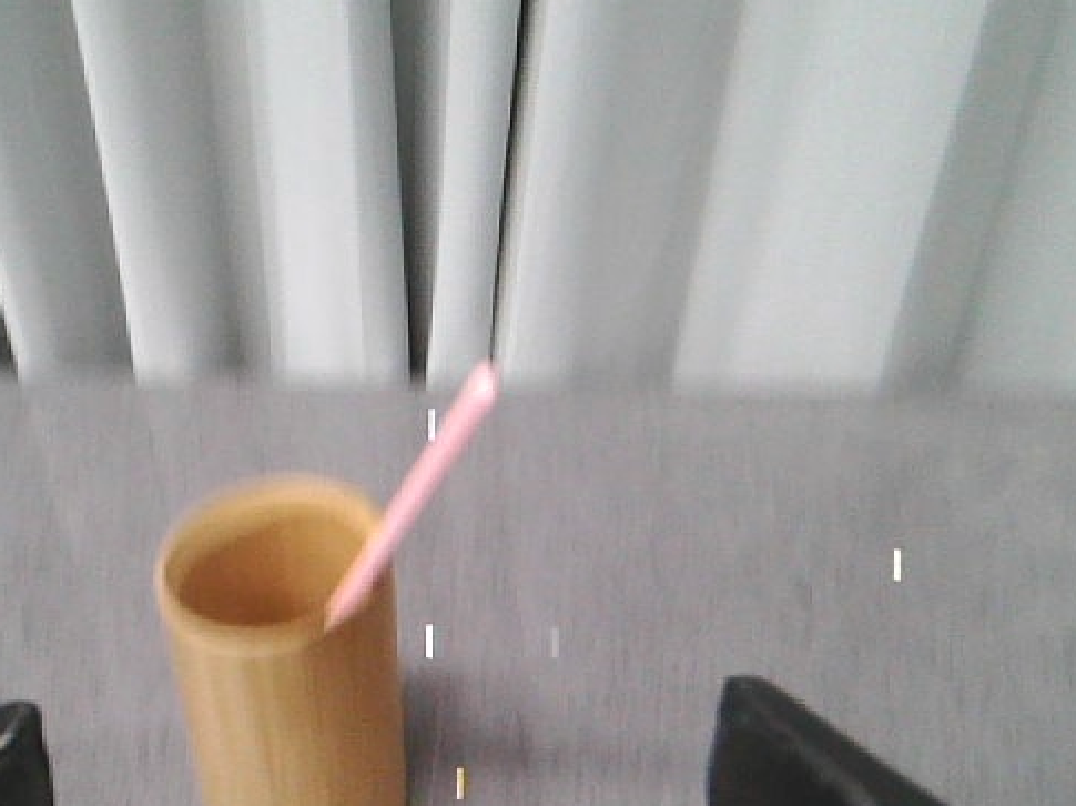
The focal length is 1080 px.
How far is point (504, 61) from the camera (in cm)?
58.6
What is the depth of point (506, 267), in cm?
66.0
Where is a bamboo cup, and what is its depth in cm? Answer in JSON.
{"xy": [293, 707], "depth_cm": 34.0}
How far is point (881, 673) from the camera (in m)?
0.475
